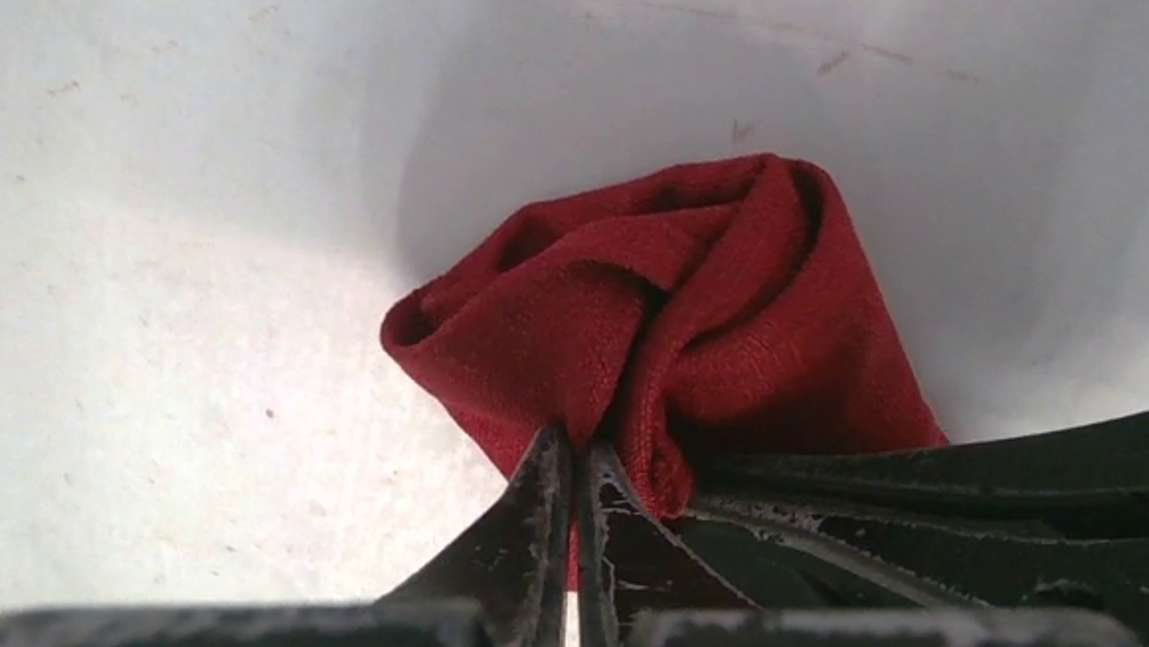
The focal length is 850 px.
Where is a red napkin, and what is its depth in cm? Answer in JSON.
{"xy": [661, 317], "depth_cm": 13.9}
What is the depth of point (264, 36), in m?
0.135
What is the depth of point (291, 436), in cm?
17.3
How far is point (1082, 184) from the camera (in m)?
0.164
